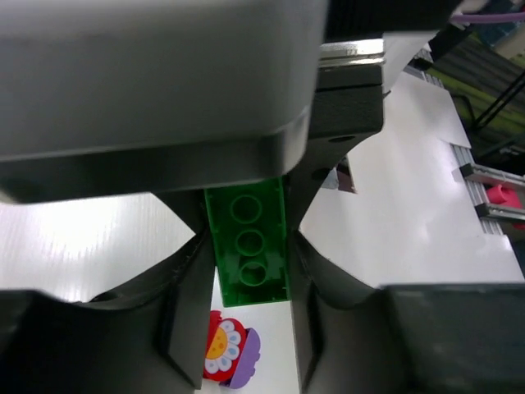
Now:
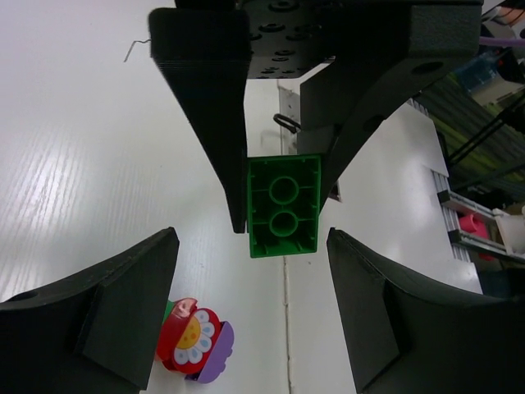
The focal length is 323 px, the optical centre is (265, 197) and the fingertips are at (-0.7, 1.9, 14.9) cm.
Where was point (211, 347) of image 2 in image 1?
[239, 354]
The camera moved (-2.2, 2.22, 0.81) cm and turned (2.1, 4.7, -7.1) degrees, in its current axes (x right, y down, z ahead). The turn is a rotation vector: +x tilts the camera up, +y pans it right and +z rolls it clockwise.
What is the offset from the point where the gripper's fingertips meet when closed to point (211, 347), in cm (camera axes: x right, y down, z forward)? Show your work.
Match in image 1: (239, 354)
Lens distortion: small
Without the rotation = (239, 354) rotated by (-2.1, -4.7, 7.1) degrees = (191, 365)
Shift in x = 191 − 211 = -20 px
Pixels from centre = 191 − 265 = -74 px
Depth = (focal length × move right − pixels from centre × move ahead) / shift = (323 × (-2.2) − (-74) × 0.81) / (-20) = (-710.6 − (-59.94)) / (-20) = -650.66 / (-20) = 32.5 cm
Right of the camera ≈ -5.5 cm
Down from the camera ≈ 15.3 cm
Offset = (right, down, depth) − fingertips = (-5.5, 15.3, 32.5) − (-0.7, 1.9, 14.9) = (-4.8, 13.4, 17.6) cm
Between the fingers? no
